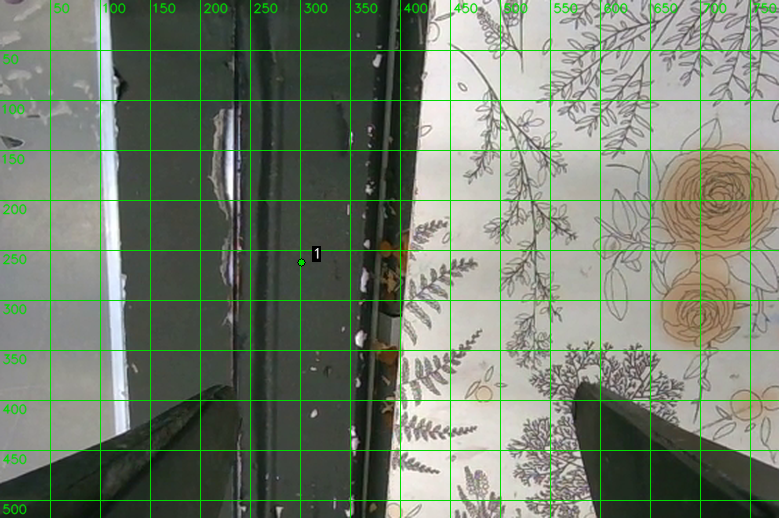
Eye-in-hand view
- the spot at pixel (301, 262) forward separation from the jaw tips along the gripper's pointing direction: 10.6 cm.
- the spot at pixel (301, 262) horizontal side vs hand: Left.
